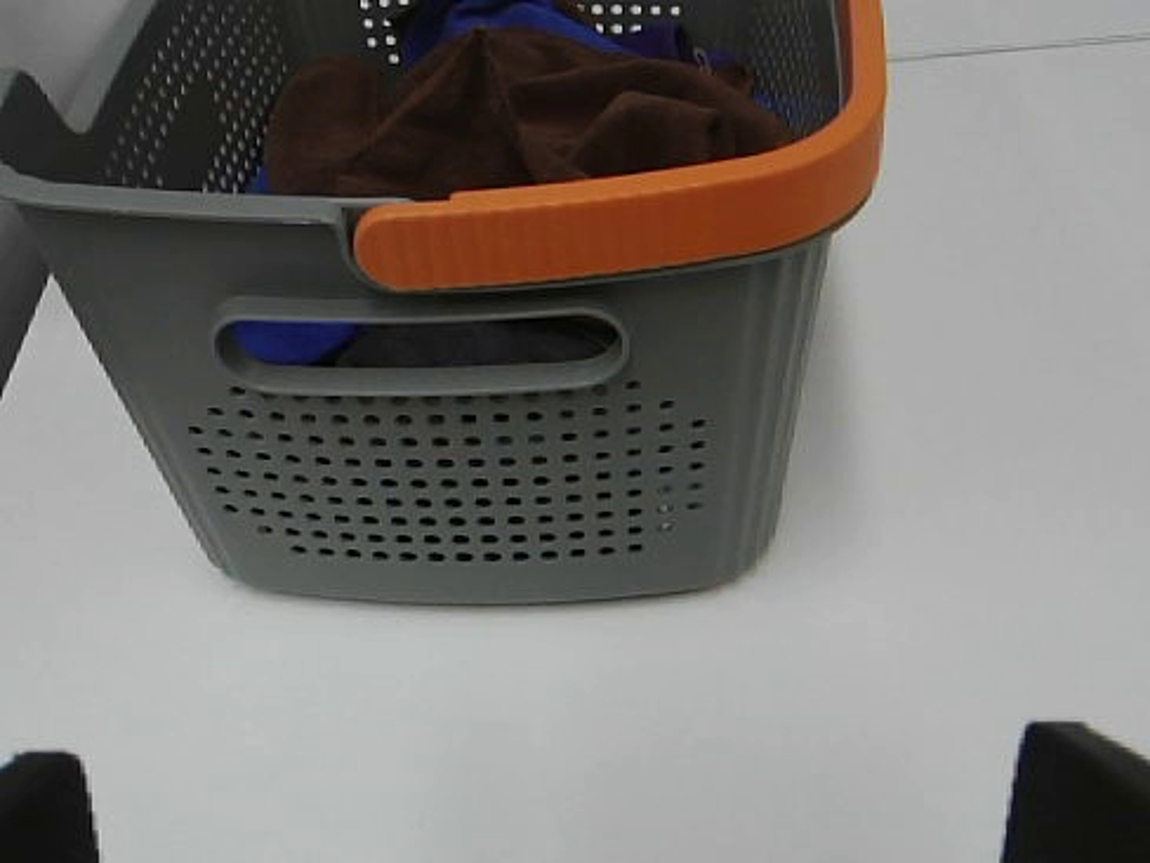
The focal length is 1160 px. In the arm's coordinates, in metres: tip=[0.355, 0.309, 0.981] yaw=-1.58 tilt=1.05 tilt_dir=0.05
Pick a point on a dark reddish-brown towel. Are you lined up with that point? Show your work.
Dark reddish-brown towel: at (503, 121)
Going straight down, the gripper lands: below the picture
Gap right in the picture ≈ -0.025 m
Gap up in the picture ≈ 0.371 m
Picture right, in the arm's axes = (cos(yaw), sin(yaw)) = (cos(-1.58), sin(-1.58)) = (-0.009, -1.000)
Picture up, in the arm's axes = (-sin(yaw), cos(yaw)) = (1.000, -0.009)
Move = gap right × picture right + gap up × picture up = -0.025 × (-0.009, -1.000) + 0.371 × (1.000, -0.009) = (0.371, 0.022) m
Target = tip + move = (0.355, 0.309) + (0.371, 0.022) = (0.726, 0.331) m
Length of the move = √(0.371² + 0.022²) = 0.372 m
Lined up (within 0.02 m)? 0.372 ≥ 0.02, so no
